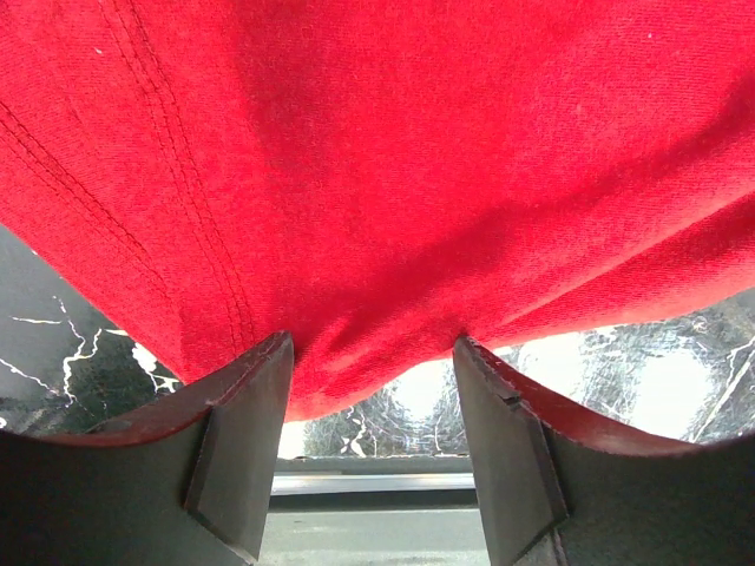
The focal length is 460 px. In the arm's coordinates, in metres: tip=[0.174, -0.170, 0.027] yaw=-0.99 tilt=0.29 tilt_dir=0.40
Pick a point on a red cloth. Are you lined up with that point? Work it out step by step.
Red cloth: pixel (379, 179)
Where the gripper would land: (372, 335)
Error right in the image ≈ 0.001 m
Error up in the image ≈ 0.052 m
Image right, in the arm's axes = (cos(yaw), sin(yaw)) = (cos(-0.99), sin(-0.99)) = (0.549, -0.836)
Image up, in the arm's axes = (-sin(yaw), cos(yaw)) = (0.836, 0.549)
Move = error right * image right + error up * image up = 0.001 * (0.549, -0.836) + 0.052 * (0.836, 0.549) = (0.044, 0.028) m
New position = tip + move = (0.174, -0.170) + (0.044, 0.028) = (0.218, -0.142) m
Length of the move = sqrt(0.044^2 + 0.028^2) = 0.052 m
Lined up (within 0.02 m)? 0.052 >= 0.02, so no
